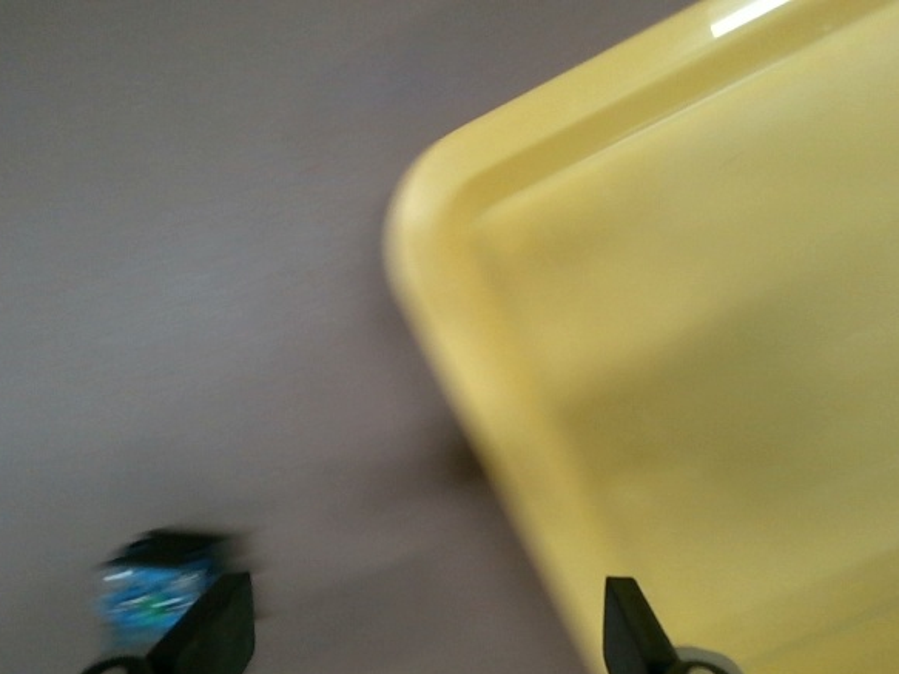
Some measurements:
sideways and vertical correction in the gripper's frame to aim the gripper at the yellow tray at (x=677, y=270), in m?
Shift 0.085 meters right and 0.090 meters up.
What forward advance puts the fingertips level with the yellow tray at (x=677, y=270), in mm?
Approx. 61 millimeters.
